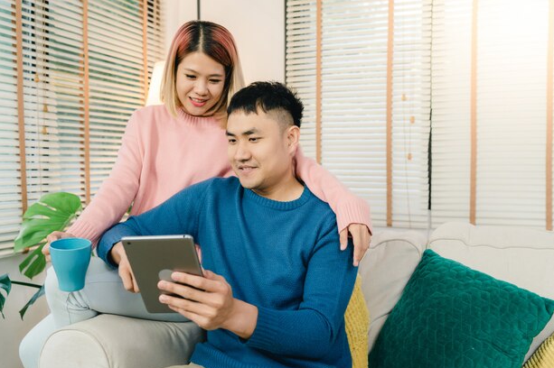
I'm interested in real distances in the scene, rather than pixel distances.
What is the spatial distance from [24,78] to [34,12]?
0.35 m

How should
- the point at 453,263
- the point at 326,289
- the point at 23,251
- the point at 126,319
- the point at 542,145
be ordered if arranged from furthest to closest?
the point at 542,145, the point at 23,251, the point at 453,263, the point at 126,319, the point at 326,289

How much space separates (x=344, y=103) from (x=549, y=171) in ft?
4.17

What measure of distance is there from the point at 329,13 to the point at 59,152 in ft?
6.21

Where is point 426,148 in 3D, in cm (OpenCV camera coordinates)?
(93, -22, 307)

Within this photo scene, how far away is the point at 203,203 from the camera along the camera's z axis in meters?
1.39

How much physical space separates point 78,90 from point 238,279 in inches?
71.7

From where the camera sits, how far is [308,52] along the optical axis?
332 centimetres

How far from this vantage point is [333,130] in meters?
3.26

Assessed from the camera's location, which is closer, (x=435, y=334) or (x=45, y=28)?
(x=435, y=334)

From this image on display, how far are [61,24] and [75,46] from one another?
0.13m

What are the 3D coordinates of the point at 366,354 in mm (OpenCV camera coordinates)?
(276, 526, 1526)

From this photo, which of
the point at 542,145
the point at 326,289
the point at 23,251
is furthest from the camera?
the point at 542,145

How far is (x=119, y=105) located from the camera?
2.96 meters

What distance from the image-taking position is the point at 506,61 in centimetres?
287

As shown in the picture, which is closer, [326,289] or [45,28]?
[326,289]

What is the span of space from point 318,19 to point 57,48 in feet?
5.31

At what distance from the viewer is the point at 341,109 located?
3.23 metres

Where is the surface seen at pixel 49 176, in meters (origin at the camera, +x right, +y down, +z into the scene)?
(-1.13, -0.04, 2.47)

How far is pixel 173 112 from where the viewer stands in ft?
5.63

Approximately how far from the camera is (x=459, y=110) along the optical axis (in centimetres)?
299

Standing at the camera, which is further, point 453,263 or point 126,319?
point 453,263

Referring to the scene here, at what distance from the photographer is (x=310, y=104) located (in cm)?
332
